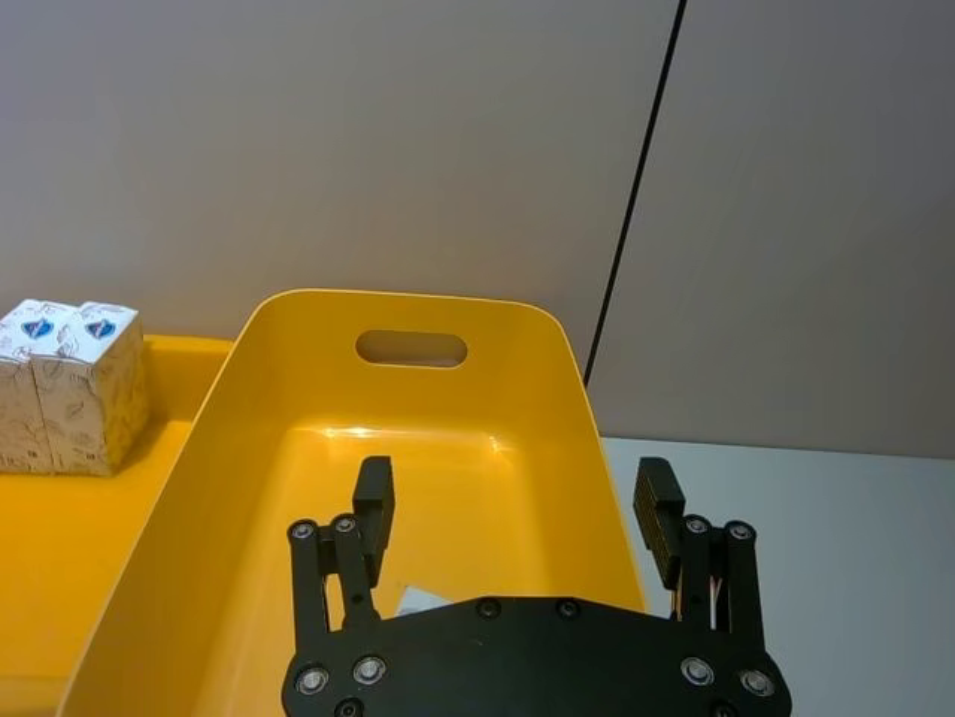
- Width of the cream carton at (91, 380) please.
- 2.7 in
- Find the distance between the deep yellow bin at (505, 507) and the cream carton at (91, 380).
- 10.8 in
- Compute the real length of the cream carton at (91, 380).
- 4.4 in
- What's the depth of the deep yellow bin at (505, 507) in this frame?
- 16.4 in
